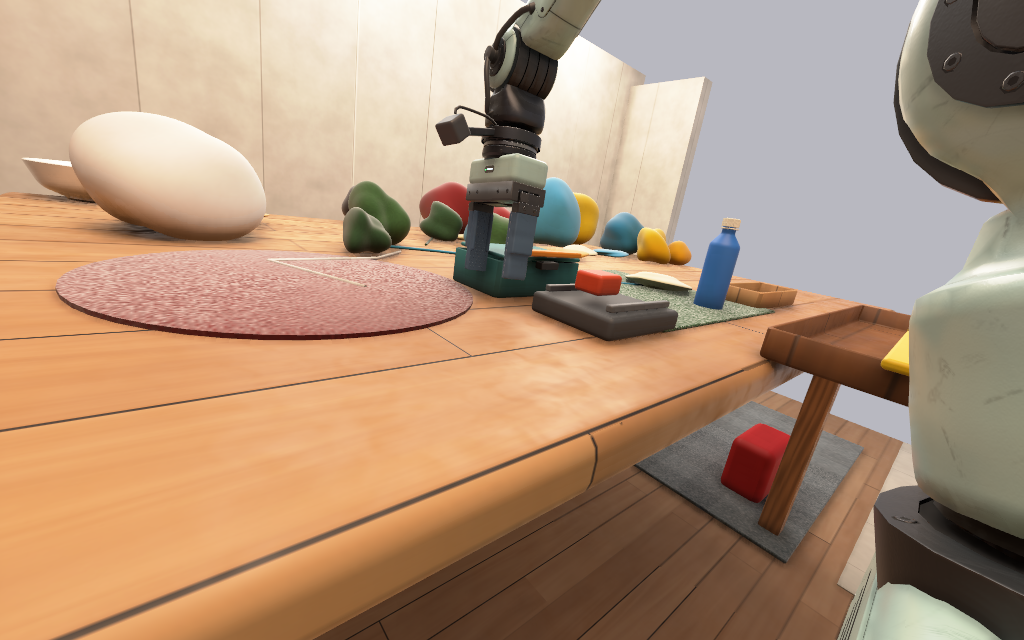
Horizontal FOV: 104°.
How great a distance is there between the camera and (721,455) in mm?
1653

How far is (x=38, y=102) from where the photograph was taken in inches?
43.30

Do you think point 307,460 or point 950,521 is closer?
point 950,521

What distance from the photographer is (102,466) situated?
6.19 inches

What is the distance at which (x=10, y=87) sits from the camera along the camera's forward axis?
106.3cm

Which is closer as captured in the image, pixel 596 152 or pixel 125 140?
pixel 125 140

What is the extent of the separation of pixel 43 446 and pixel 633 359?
0.37 m

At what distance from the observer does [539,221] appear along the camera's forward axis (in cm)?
139.7

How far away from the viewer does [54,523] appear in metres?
0.13

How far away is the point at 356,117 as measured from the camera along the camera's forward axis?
1.61 meters

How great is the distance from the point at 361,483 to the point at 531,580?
3.303 ft

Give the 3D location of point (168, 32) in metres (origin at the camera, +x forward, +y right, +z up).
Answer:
(1.215, -1.035, 0.866)

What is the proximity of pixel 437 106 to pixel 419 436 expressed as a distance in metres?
1.92

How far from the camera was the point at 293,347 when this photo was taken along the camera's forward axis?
290 mm

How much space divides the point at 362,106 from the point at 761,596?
208.1cm

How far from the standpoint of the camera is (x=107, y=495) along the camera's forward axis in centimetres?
14.5

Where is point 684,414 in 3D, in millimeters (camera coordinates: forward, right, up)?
(305, 130, -71)

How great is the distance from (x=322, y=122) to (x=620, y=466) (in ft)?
5.68

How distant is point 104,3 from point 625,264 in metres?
1.64

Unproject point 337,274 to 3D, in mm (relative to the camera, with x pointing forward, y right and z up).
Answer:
(508, -220, 57)

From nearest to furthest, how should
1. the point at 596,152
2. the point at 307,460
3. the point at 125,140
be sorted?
the point at 307,460 < the point at 125,140 < the point at 596,152

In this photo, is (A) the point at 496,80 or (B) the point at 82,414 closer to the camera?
(B) the point at 82,414

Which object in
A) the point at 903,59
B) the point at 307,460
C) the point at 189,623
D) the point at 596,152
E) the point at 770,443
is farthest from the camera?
the point at 596,152
